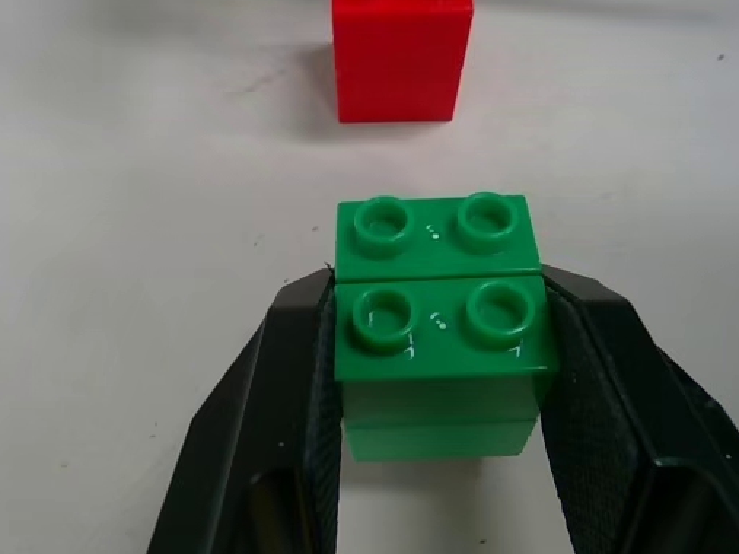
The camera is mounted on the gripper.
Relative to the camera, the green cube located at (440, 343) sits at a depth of 0.08 m.
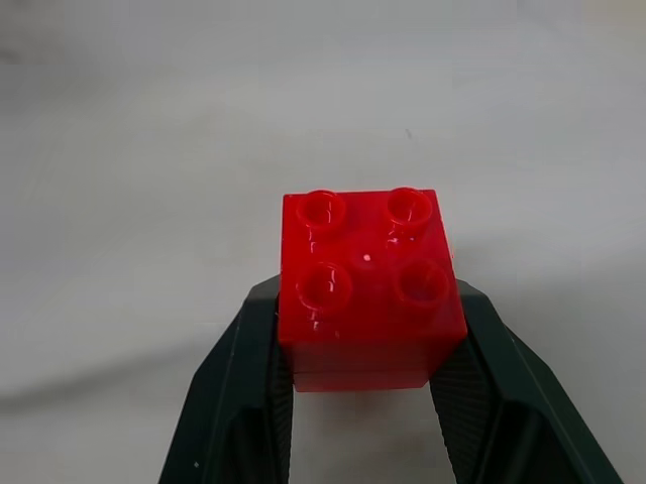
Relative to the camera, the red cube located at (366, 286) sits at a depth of 0.07 m.
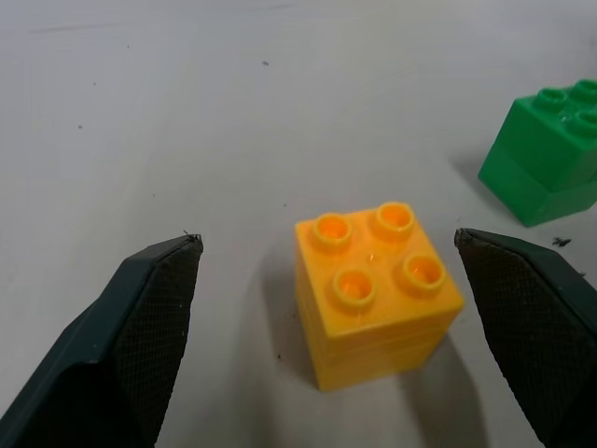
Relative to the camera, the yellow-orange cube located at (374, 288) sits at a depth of 0.09 m.
